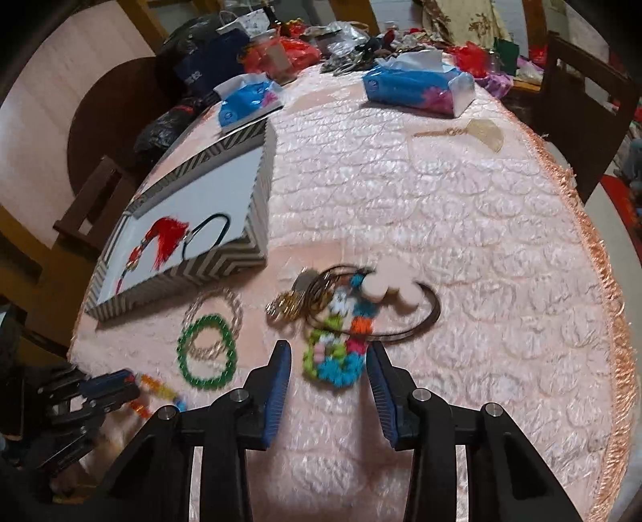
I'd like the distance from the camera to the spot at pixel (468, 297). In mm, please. The z-distance from the camera to the spot at pixel (468, 297) is 132 millimetres.
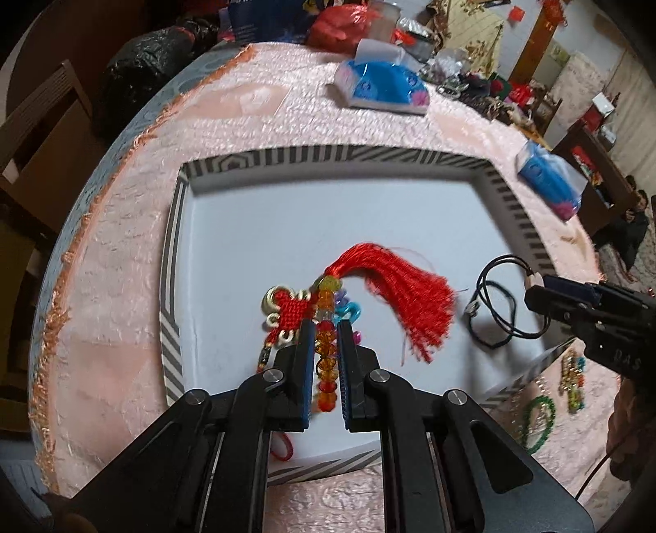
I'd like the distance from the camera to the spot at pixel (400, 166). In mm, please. The z-distance from the camera to the spot at pixel (400, 166) is 232 millimetres.
